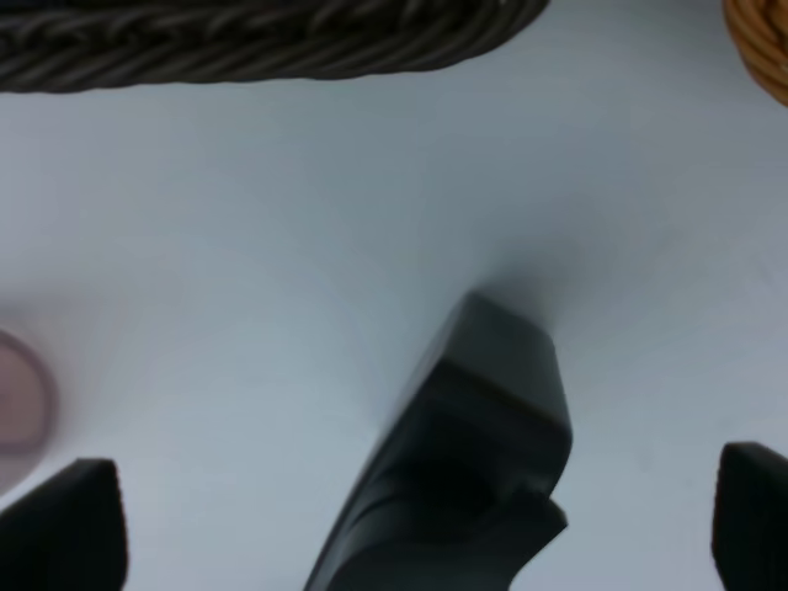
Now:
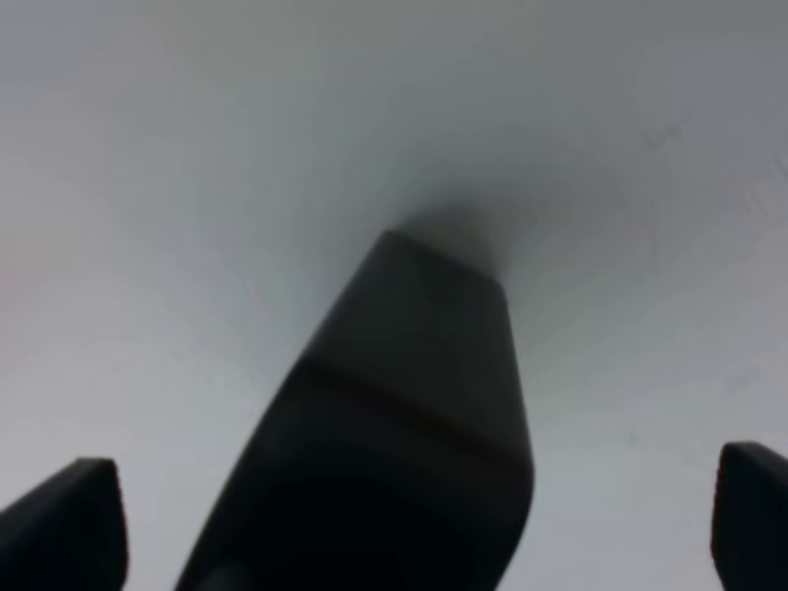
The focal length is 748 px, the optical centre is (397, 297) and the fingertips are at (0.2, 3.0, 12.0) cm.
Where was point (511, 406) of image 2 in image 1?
[557, 399]
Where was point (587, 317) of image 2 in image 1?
[615, 364]
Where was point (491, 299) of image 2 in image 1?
[545, 342]
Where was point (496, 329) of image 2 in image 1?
[548, 360]
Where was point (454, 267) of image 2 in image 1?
[517, 319]
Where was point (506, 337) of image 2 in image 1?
[555, 367]
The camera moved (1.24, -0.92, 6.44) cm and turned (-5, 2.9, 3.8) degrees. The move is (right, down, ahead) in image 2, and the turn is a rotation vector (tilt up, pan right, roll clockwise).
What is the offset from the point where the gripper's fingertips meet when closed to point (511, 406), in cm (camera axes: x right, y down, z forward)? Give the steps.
Same point in image 1: (557, 399)
Lens distortion: small
Corrected for the turn = (557, 399) rotated by (5, -2.9, -3.8) degrees = (521, 323)
Shift in y = 323 - 406 = -83 px
Pixels from centre = 323 - 297 = 26 px
Depth = (focal length · move down - pixels from centre · move ahead) / shift = (748 · (-0.92) - 26 · 6.44) / (-83) = (-688.16 - 167.44) / (-83) = -855.6 / (-83) = 10.3 cm
Right of the camera = (x - centre x) · depth / focal length = (511 - 397) · 10.3 / 748 = 1.6 cm
Down from the camera = (y - centre y) · depth / focal length = (406 - 297) · 10.3 / 748 = 1.5 cm
From the fingertips = (right, down, depth) - fingertips = (1.6, 1.5, 10.3) - (0.2, 3.0, 12.0) = (1.4, -1.5, -1.7) cm
Between the fingers? no
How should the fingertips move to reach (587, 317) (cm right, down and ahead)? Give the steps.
Same point in image 1: (615, 364)
Lens distortion: small
Corrected for the turn = (615, 364) rotated by (5, -2.9, -3.8) degrees = (576, 285)
Shift in y = 285 - 317 = -32 px
Pixels from centre = 285 - 297 = -12 px
Depth = (focal length · move down - pixels from centre · move ahead) / shift = (748 · (-0.92) - (-12) · 6.44) / (-32) = (-688.16 - (-77.28)) / (-32) = -610.88 / (-32) = 19.1 cm
Right of the camera = (x - centre x) · depth / focal length = (587 - 397) · 19.1 / 748 = 4.9 cm
Down from the camera = (y - centre y) · depth / focal length = (317 - 297) · 19.1 / 748 = 0.5 cm
From the fingertips = (right, down, depth) - fingertips = (4.9, 0.5, 19.1) - (0.2, 3.0, 12.0) = (4.7, -2.5, 7.1) cm
Between the fingers? no
